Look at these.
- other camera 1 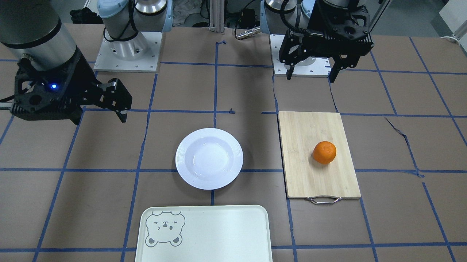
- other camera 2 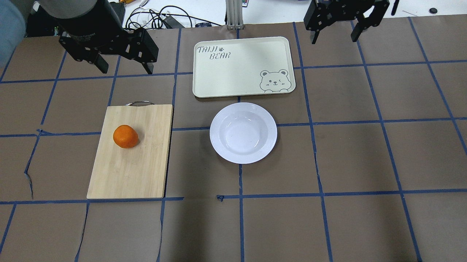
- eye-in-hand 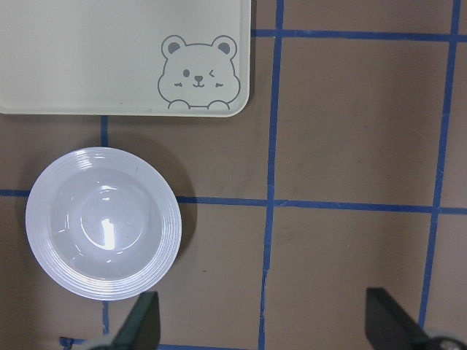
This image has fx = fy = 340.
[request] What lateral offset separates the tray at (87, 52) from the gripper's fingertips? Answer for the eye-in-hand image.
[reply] 219 mm to the left.
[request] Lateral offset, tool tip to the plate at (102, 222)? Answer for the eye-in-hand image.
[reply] 211 mm to the left.
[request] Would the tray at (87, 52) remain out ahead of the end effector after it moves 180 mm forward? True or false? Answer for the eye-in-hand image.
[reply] True.
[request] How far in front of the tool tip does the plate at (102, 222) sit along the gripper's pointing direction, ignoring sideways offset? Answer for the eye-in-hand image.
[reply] 343 mm.
